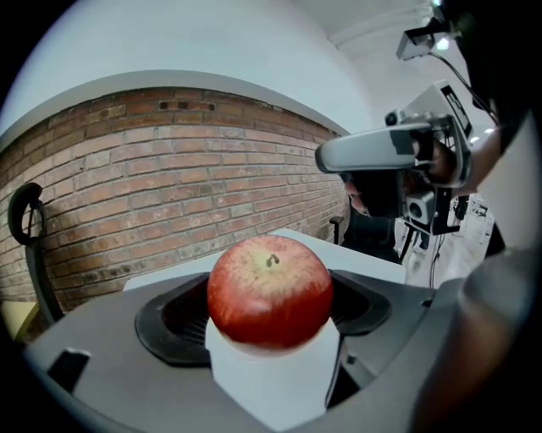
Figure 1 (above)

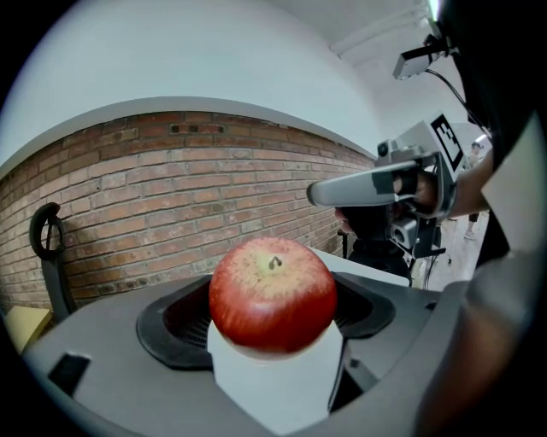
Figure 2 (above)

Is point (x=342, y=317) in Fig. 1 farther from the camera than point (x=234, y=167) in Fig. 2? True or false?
false

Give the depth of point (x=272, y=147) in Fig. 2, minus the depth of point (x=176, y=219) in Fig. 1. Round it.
22cm

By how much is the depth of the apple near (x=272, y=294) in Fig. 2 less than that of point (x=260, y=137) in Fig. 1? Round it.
51cm

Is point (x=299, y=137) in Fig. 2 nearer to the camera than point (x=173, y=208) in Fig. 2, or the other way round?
point (x=173, y=208) in Fig. 2

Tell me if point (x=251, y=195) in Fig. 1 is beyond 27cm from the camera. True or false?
true

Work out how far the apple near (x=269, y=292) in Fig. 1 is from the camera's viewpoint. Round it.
about 7cm

